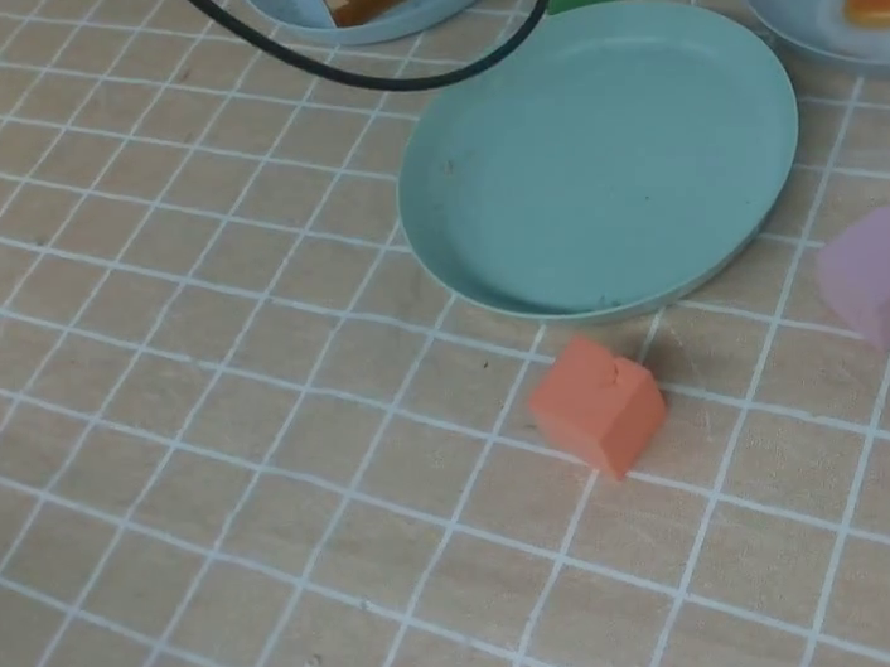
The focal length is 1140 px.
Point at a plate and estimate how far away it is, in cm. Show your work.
Location: (598, 168)
Edges: (440, 281), (769, 49)
Size in pixels = √((769 - 440)² + (281 - 49)²) = 403 px
Real size ≈ 18.3 cm
Depth = focal length × real size / size in pixels = 1140 × 18.3 / 403 = 51.8 cm
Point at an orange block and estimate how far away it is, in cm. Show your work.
Location: (598, 407)
Edges: (547, 371), (650, 440)
Size in pixels = √((650 - 547)² + (440 - 371)²) = 124 px
Real size ≈ 4.8 cm
Depth = focal length × real size / size in pixels = 1140 × 4.8 / 124 = 44.1 cm
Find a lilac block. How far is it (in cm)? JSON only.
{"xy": [883, 269], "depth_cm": 42.2}
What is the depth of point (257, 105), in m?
0.63
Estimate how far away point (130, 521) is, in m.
0.49
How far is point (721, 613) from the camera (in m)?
0.40
